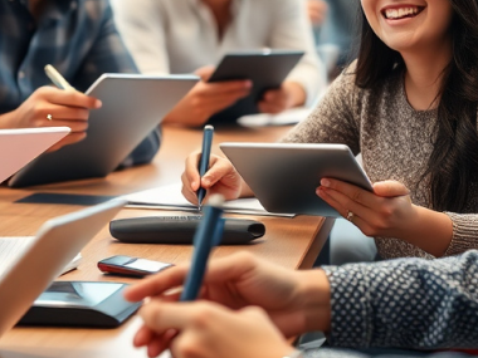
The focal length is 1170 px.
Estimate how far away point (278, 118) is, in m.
2.857
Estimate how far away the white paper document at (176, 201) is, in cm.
188.5
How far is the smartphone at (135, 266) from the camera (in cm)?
145.1
